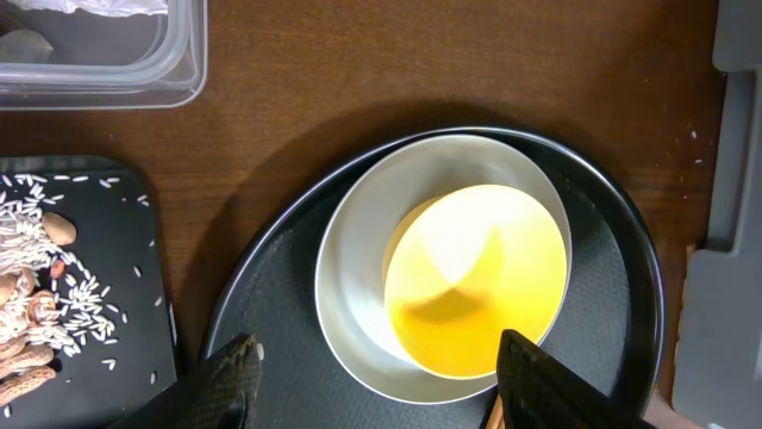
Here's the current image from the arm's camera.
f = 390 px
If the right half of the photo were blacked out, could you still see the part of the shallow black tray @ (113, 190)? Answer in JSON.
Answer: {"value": "yes"}
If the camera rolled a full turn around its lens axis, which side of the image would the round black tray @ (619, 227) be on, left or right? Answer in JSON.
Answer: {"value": "right"}
